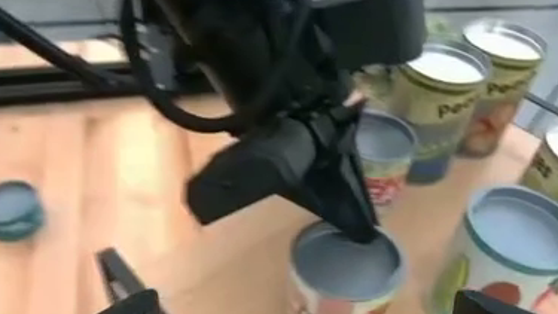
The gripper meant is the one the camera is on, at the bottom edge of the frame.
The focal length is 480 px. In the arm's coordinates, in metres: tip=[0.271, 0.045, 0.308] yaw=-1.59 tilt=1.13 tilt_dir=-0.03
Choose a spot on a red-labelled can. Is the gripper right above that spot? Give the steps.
Red-labelled can: pixel (345, 295)
Spot straight below the gripper: below the picture
Error right in the picture ≈ 0.035 m
Error up in the picture ≈ 0.093 m
Picture right, in the arm's axes = (cos(yaw), sin(yaw)) = (cos(-1.59), sin(-1.59)) = (-0.019, -1.000)
Picture up, in the arm's axes = (-sin(yaw), cos(yaw)) = (1.000, -0.019)
Move = error right × picture right + error up × picture up = 0.035 × (-0.019, -1.000) + 0.093 × (1.000, -0.019) = (0.092, -0.037) m
Goal = tip + move = (0.271, 0.045) + (0.092, -0.037) = (0.363, 0.008) m
Length of the move = √(0.092² + (-0.037)²) = 0.099 m
Lined up (within 0.02 m)? 0.099 ≥ 0.02, so no
